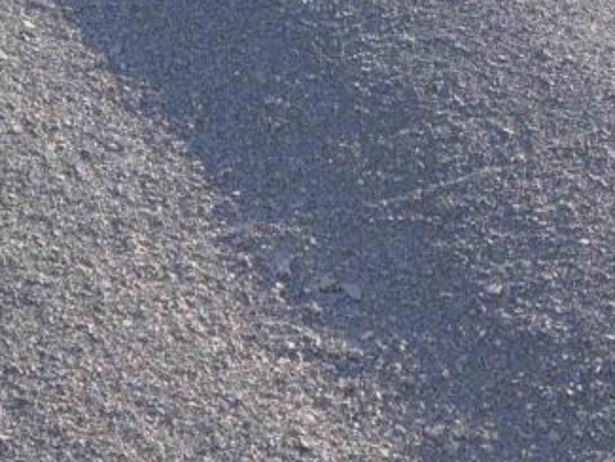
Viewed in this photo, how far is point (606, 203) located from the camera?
74.1 ft

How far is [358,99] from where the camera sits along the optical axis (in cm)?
2449

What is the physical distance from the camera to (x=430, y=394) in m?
20.4

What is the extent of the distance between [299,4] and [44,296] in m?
5.85

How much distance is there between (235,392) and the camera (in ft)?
65.5

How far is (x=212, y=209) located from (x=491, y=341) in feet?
8.79

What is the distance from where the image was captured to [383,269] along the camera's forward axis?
22.0 m

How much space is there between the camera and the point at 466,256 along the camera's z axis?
2197 cm

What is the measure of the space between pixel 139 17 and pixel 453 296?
5.36 meters

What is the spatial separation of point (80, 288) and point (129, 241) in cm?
108

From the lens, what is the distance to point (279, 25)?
25.9 meters

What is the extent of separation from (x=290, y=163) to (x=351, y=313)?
2.41 metres

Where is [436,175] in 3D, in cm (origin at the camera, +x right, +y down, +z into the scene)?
(78, -34, 2322)

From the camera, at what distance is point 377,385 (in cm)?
2045

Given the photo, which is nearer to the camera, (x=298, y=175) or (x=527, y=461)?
(x=527, y=461)

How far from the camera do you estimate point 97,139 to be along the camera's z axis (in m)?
23.7

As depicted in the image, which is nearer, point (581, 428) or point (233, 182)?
point (581, 428)

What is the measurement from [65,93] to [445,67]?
8.08 feet

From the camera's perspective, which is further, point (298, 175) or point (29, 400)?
point (298, 175)

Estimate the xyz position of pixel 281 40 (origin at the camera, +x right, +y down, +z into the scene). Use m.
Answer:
(-0.18, -1.27, 25.66)

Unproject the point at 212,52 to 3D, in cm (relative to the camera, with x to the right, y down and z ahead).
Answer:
(-63, -119, 2560)
